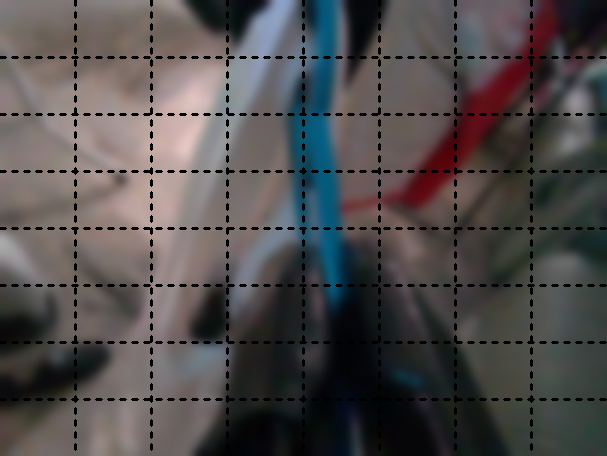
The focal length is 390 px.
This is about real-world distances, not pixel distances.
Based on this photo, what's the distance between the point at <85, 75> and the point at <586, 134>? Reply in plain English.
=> The Euclidean distance from the point at <85, 75> to the point at <586, 134> measures 58.7 inches.
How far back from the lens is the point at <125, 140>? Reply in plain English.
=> The depth of the point at <125, 140> is 42.3 inches.
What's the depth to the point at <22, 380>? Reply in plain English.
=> The scene depth at the point at <22, 380> is 23.8 inches.
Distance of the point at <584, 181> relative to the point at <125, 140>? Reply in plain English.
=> Straight-line distance, the point at <125, 140> to the point at <584, 181>: 47.0 inches.
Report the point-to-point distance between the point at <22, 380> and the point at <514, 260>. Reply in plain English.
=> From the point at <22, 380> to the point at <514, 260> it is 42.3 inches.
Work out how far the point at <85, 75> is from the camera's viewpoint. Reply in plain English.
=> The distance from the camera to the point at <85, 75> comes out to 47.0 inches.
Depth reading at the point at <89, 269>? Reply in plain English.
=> From the viewpoint of this photo, the point at <89, 269> is 32.5 inches away.
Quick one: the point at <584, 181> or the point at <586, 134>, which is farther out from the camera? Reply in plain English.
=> Of the point at <586, 134> and the point at <584, 181>, the camera is farther from the point at <586, 134>.
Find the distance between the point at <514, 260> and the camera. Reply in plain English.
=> The point at <514, 260> sits 38.0 inches from the camera.
